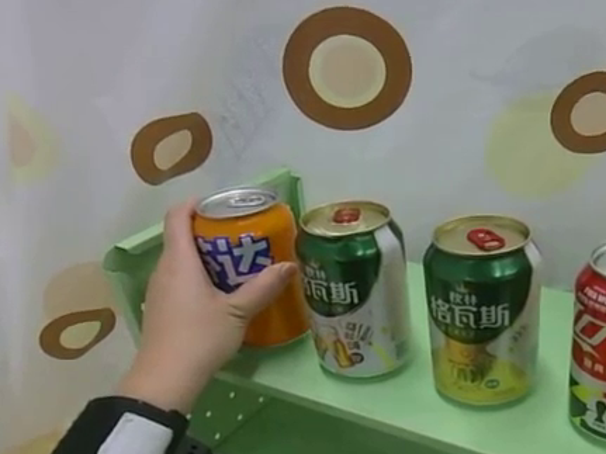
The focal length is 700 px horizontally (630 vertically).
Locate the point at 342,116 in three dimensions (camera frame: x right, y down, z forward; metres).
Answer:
(0.035, -0.100, 0.605)

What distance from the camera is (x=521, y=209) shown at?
622mm

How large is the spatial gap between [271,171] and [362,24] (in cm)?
14.5

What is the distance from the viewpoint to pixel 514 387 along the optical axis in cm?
38.6

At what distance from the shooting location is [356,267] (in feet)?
1.345

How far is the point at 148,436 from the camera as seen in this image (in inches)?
15.17

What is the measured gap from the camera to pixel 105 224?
62.6 centimetres

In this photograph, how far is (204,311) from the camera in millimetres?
440

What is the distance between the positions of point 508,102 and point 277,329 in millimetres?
286

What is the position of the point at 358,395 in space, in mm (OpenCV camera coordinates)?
(34, 117, 429)

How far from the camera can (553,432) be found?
1.209 feet

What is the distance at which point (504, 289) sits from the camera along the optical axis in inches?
14.45

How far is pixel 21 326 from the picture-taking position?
70.0 cm

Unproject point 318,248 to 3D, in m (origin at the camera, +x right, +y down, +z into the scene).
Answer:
(0.009, 0.014, 0.410)
